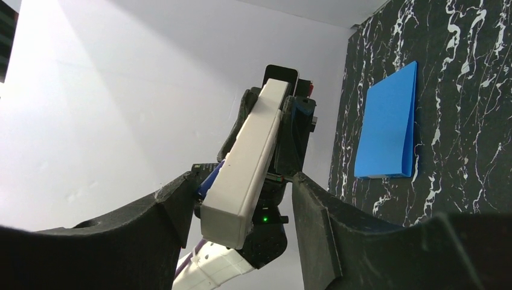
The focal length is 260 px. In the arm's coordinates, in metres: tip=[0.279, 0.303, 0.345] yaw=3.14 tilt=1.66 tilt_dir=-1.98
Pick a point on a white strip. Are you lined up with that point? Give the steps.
White strip: at (230, 202)
Spot straight below the gripper: (242, 178)
Gap right in the image: about 0.004 m
Gap up in the image: about -0.028 m
Image right, in the arm's axes = (cos(yaw), sin(yaw)) = (cos(3.14), sin(3.14)) = (-1.000, 0.002)
Image up, in the arm's axes = (-sin(yaw), cos(yaw)) = (-0.002, -1.000)
Move = gap right * image right + gap up * image up = 0.004 * (-1.000, 0.002) + (-0.028) * (-0.002, -1.000) = (-0.004, 0.028) m
Target = tip + move = (0.279, 0.303) + (-0.004, 0.028) = (0.275, 0.331) m
Distance to move = sqrt((-0.004)^2 + 0.028^2) = 0.028 m
Lined up (within 0.02 m)? 0.028 >= 0.02, so no
